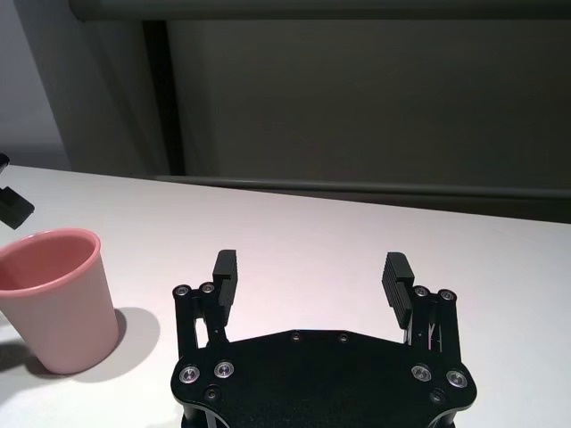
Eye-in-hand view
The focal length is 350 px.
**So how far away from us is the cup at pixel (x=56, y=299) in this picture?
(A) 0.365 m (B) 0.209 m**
B

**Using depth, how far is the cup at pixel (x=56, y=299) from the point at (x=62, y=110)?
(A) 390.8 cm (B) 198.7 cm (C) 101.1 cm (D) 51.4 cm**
D

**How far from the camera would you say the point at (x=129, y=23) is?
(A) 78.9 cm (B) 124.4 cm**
A

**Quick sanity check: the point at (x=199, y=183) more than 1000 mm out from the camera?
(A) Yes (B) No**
B

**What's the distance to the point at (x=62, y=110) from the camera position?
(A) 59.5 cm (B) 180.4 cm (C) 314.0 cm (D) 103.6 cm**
A

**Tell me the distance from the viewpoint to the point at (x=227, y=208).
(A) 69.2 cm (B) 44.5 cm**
B

